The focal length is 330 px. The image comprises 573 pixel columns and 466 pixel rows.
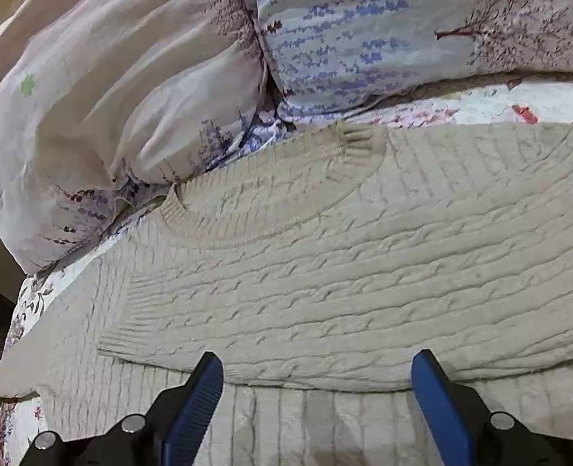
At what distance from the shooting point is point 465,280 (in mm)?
139

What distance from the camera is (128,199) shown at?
37.4 cm

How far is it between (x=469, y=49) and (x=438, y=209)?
16.1 cm

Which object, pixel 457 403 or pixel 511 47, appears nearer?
pixel 457 403

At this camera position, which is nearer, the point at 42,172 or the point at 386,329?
the point at 386,329

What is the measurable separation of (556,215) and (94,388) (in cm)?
34.6

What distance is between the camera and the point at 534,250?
0.129 m

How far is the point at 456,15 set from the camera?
0.641 ft

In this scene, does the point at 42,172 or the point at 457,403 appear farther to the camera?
the point at 42,172

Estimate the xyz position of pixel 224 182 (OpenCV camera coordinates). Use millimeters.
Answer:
(-56, -46, 295)

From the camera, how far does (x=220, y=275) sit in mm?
223

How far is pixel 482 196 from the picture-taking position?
163mm

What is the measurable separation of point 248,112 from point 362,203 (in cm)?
15.9

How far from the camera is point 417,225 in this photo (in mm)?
172

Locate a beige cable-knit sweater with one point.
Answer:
(374, 268)

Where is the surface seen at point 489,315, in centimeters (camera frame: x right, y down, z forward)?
(8.9, 3.4, 12.3)

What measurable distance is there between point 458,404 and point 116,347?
249 millimetres

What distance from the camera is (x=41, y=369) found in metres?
0.297
